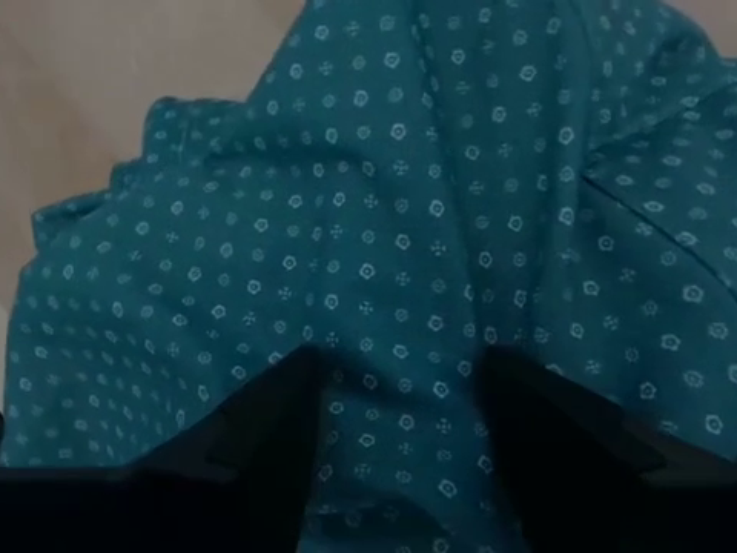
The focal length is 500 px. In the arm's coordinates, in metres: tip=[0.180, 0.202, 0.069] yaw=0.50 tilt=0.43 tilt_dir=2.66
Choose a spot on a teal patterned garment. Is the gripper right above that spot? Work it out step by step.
Teal patterned garment: pixel (442, 200)
Where the gripper would land: (403, 363)
Error right in the picture: about 0.007 m
Error up in the picture: about 0.036 m
Picture right, in the arm's axes = (cos(yaw), sin(yaw)) = (cos(0.50), sin(0.50)) = (0.878, 0.479)
Picture up, in the arm's axes = (-sin(yaw), cos(yaw)) = (-0.479, 0.878)
Move = error right * picture right + error up * picture up = 0.007 * (0.878, 0.479) + 0.036 * (-0.479, 0.878) = (-0.011, 0.035) m
Target = tip + move = (0.180, 0.202) + (-0.011, 0.035) = (0.169, 0.237) m
Length of the move = sqrt((-0.011)^2 + 0.035^2) = 0.037 m
Lined up (within 0.02 m)? 0.037 >= 0.02, so no
